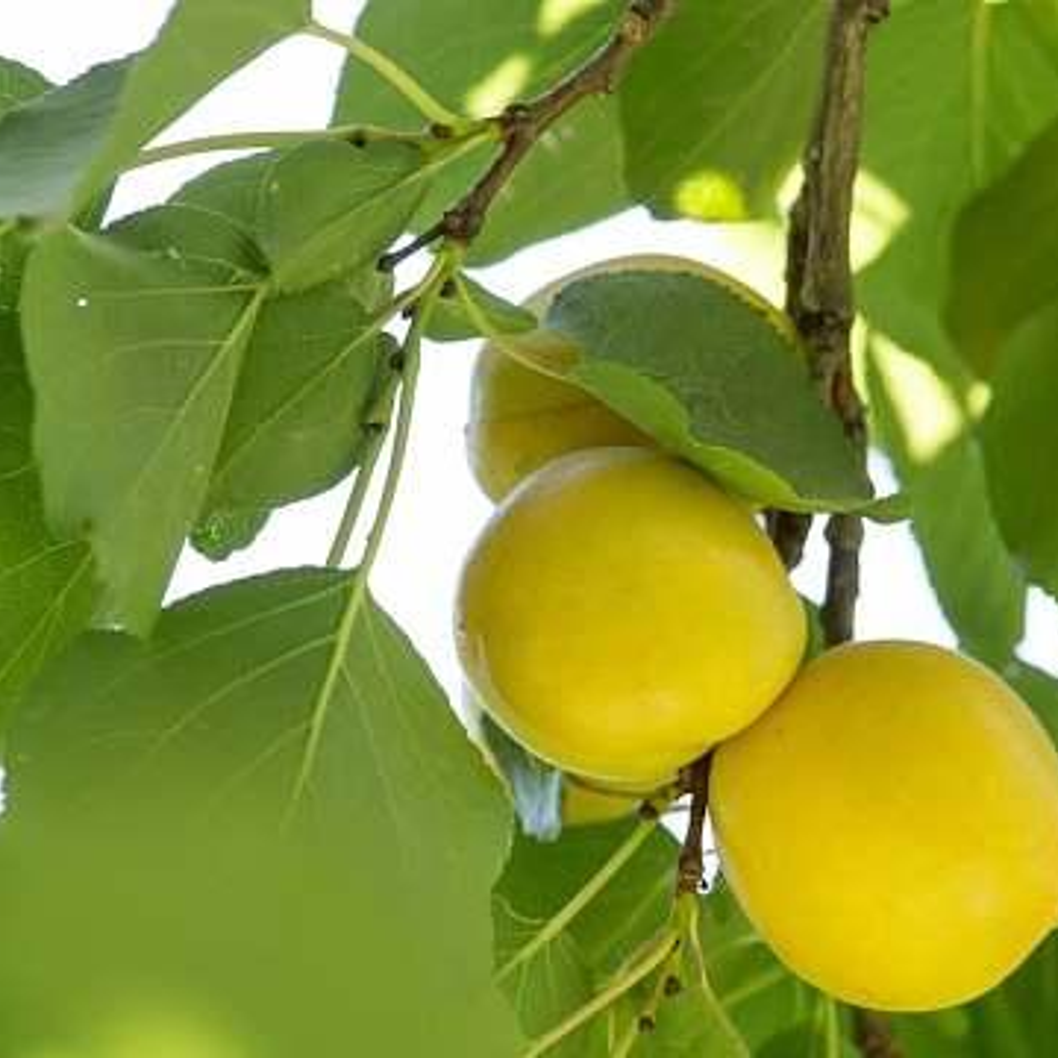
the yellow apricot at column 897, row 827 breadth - 43 millimetres
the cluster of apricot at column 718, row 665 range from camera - 403 millimetres
